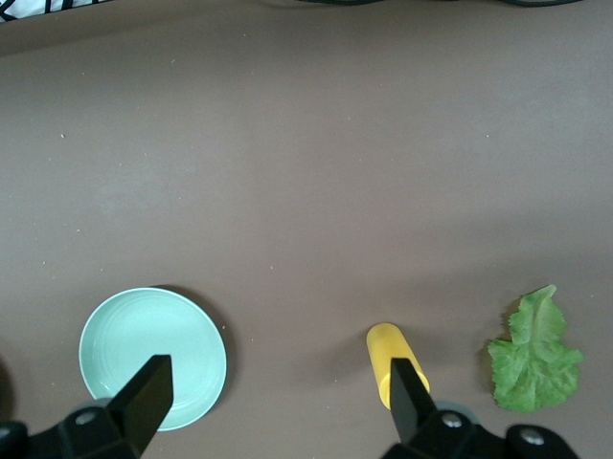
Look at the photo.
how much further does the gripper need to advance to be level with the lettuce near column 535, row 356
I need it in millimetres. Roughly 289 mm.
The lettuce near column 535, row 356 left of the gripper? No
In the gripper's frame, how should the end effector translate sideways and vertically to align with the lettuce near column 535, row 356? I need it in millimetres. 304 mm to the right / 135 mm down.
